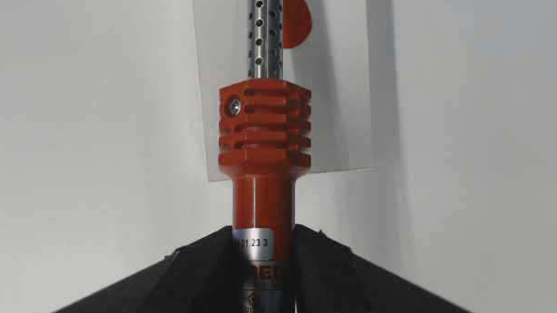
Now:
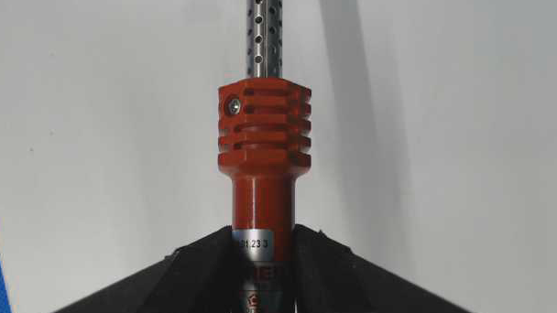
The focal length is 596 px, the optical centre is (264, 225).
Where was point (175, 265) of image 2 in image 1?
on the gripper
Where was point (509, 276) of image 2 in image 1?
out of view
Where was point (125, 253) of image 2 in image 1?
out of view
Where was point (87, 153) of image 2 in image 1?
out of view
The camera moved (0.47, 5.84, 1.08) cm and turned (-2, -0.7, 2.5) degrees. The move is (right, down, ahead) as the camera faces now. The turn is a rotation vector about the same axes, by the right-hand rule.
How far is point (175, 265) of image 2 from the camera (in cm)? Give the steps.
In image 1: it moves with the camera, so can't triangulate
Depth by eye: about 11.2 cm
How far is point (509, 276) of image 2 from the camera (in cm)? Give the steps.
In image 1: out of view, so can't triangulate
Depth by eye: about 22.6 cm
